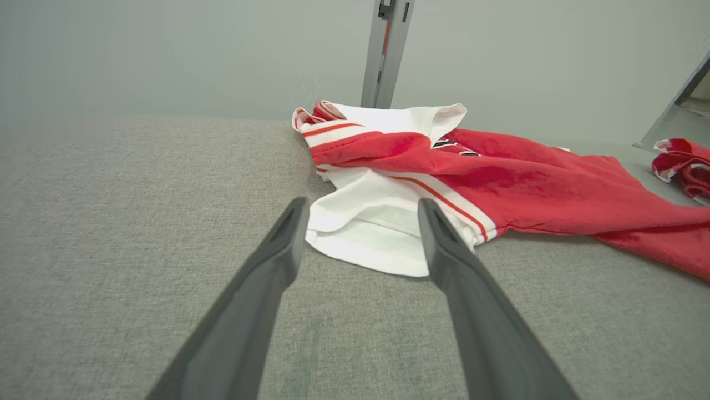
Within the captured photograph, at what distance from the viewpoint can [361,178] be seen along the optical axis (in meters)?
0.206

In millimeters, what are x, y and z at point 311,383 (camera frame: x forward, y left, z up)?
(126, 21, -91)

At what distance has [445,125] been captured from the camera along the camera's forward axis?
0.301 m

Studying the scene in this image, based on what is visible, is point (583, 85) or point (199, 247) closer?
point (199, 247)

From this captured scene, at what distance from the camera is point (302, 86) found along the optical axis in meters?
0.594

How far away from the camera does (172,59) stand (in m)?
0.514

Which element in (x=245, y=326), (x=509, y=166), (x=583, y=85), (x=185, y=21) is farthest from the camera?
(x=583, y=85)

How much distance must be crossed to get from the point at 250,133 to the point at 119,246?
0.174 m

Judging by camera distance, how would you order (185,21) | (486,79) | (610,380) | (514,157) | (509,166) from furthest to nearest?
(486,79)
(185,21)
(514,157)
(509,166)
(610,380)

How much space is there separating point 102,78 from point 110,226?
0.532 metres

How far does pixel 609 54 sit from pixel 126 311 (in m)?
1.041

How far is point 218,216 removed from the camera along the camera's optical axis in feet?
0.638

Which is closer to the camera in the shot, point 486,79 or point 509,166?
point 509,166

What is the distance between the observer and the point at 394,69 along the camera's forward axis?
2.001ft

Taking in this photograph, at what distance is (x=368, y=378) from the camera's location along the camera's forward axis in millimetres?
131

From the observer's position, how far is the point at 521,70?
661 mm

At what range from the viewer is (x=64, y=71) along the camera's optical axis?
48.5 cm

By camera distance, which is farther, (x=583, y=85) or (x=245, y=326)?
(x=583, y=85)

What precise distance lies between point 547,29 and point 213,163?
0.765 metres

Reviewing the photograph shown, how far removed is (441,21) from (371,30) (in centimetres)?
15.2

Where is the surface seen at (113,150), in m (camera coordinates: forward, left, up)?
(0.246, 0.228, 0.039)

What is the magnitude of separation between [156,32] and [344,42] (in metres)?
0.353

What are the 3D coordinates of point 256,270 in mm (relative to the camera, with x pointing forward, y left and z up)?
(71, 26, -21)
